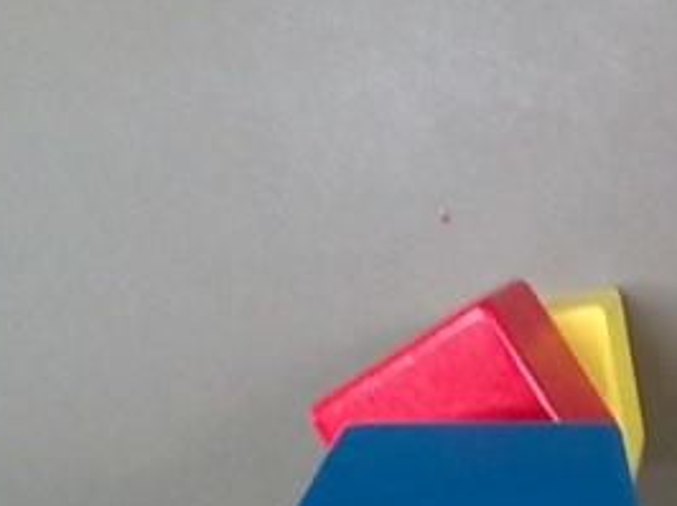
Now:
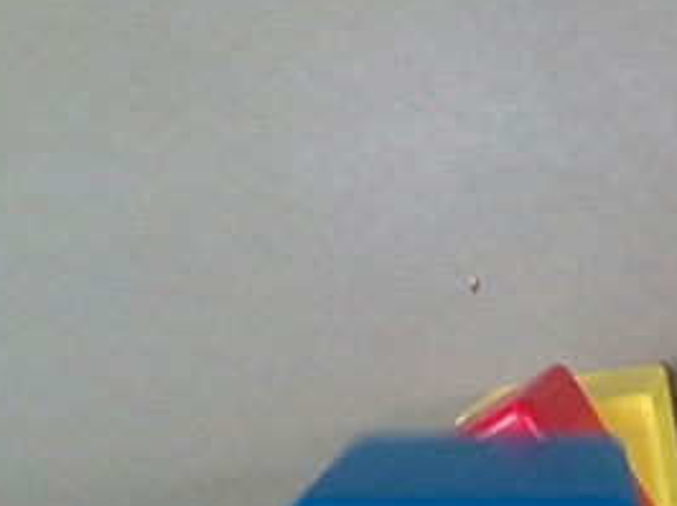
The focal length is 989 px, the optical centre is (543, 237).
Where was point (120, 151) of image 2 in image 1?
[112, 94]
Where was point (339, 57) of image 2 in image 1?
[318, 5]
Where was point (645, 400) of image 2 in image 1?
[599, 312]
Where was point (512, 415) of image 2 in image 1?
[479, 313]
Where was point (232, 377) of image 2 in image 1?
[220, 304]
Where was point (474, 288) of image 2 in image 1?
[445, 219]
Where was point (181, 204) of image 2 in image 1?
[171, 143]
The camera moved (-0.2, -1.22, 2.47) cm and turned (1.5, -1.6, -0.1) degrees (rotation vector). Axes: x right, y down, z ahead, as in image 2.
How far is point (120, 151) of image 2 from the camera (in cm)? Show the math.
Match in image 1: (112, 94)
Lens distortion: small
With the camera's turn undone = (112, 94) rotated by (-1.5, 1.6, 0.1) degrees = (146, 121)
Shift in y = 121 - 151 = -30 px
Pixels from centre = 121 - 237 = -116 px
Depth = (focal length * move down - pixels from centre * move ahead) / shift = (989 * (-1.22) - (-116) * 2.47) / (-30) = (-1206.58 - (-286.52)) / (-30) = -920.06 / (-30) = 30.7 cm
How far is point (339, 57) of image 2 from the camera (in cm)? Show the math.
Match in image 1: (318, 5)
Lens distortion: small
With the camera's turn undone = (318, 5) rotated by (-1.5, 1.6, 0.1) degrees = (348, 33)
Shift in y = 33 - 57 = -24 px
Pixels from centre = 33 - 237 = -204 px
Depth = (focal length * move down - pixels from centre * move ahead) / shift = (989 * (-1.22) - (-204) * 2.47) / (-24) = (-1206.58 - (-503.88)) / (-24) = -702.7 / (-24) = 29.3 cm
